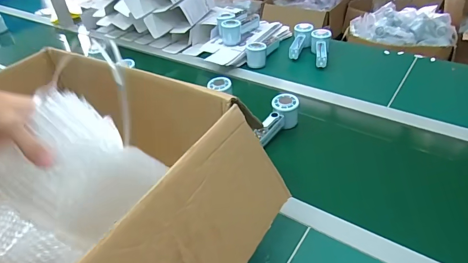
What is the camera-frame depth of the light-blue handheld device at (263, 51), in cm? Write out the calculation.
Edge pixels: (245, 47), (278, 47)
Actual size parallel to the image plane ≈ 9.7 cm
Size in the image = 278 - 245 = 33 px
Focal length ≈ 340 px
Depth = focal length * actual size / size in the image = 340 * 9.7 / 33 = 99.9 cm
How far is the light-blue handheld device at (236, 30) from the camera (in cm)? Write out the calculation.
Edge pixels: (219, 31), (259, 23)
Actual size parallel to the image plane ≈ 12.3 cm
Size in the image = sqrt((259 - 219)^2 + (31 - 23)^2) = 41 px
Depth = focal length * actual size / size in the image = 340 * 12.3 / 41 = 102.0 cm
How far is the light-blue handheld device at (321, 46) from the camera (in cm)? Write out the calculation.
Edge pixels: (321, 28), (321, 68)
Actual size parallel to the image plane ≈ 11.5 cm
Size in the image = 68 - 28 = 40 px
Depth = focal length * actual size / size in the image = 340 * 11.5 / 40 = 97.8 cm
